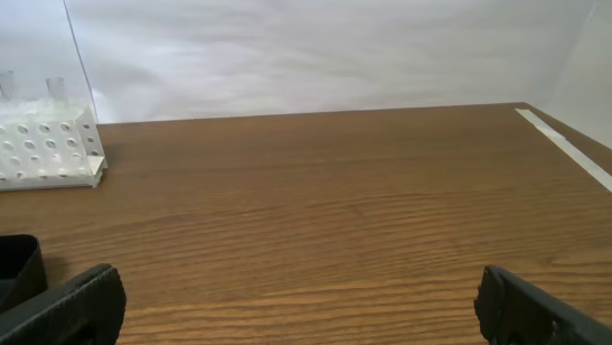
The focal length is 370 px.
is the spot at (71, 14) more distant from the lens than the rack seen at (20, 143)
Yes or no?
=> yes
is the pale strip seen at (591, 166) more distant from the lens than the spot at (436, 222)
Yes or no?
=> yes
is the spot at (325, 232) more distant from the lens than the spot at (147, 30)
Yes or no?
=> no
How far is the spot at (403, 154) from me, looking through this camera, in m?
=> 0.532 m
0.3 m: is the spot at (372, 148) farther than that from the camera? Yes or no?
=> yes
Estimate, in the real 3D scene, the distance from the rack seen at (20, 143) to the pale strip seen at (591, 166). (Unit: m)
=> 0.725 m
